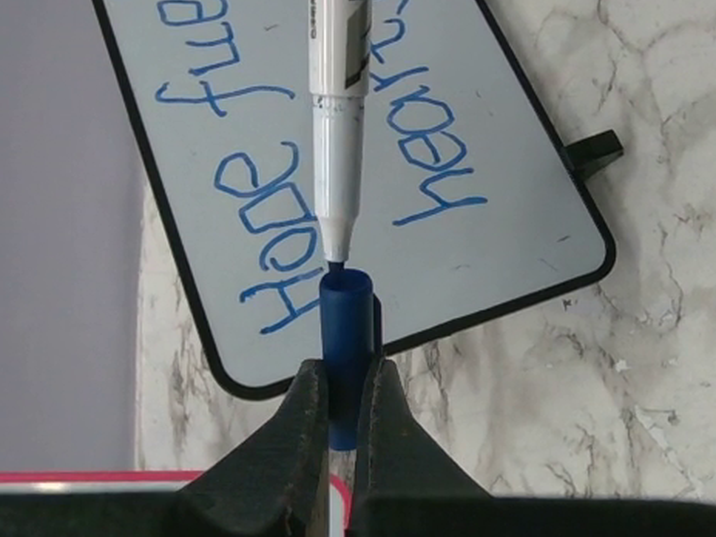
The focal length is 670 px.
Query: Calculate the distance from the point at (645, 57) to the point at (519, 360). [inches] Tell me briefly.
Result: About 7.2 in apart.
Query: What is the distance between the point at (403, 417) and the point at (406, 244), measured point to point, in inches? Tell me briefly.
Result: Roughly 8.8 in in a straight line.
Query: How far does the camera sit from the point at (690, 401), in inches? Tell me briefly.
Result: 13.1 in.
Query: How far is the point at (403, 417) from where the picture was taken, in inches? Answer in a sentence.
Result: That's 4.1 in.
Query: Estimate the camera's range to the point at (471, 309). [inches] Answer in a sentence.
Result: I'd estimate 12.5 in.
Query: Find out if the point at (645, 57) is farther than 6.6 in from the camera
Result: Yep
